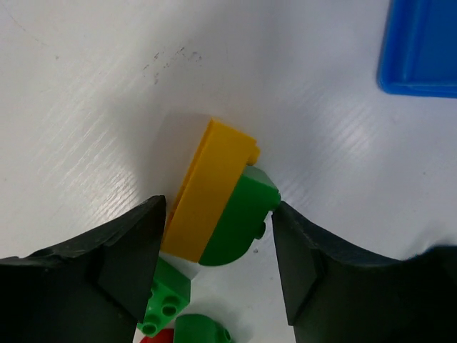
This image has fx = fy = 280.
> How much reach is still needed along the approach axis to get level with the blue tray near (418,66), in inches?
1.5 in
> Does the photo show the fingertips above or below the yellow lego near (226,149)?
below
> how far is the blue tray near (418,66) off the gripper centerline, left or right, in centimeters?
right: 9.2 cm
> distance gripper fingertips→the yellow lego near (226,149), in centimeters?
4.0 cm
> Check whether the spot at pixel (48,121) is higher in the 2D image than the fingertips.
yes
